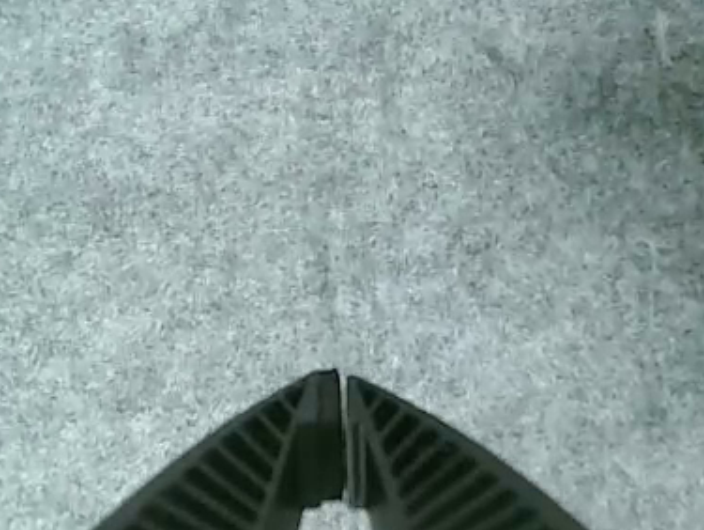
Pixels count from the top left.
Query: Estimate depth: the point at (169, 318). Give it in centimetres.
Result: Maybe 25.2 cm.
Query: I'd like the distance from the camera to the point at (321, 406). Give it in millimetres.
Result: It's roughly 125 mm from the lens.
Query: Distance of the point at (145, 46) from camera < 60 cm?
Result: Yes.
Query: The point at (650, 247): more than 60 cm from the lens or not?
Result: No.
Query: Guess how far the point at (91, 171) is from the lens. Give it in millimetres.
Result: 255 mm or so.
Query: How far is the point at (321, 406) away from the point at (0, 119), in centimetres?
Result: Looks like 18.0 cm.
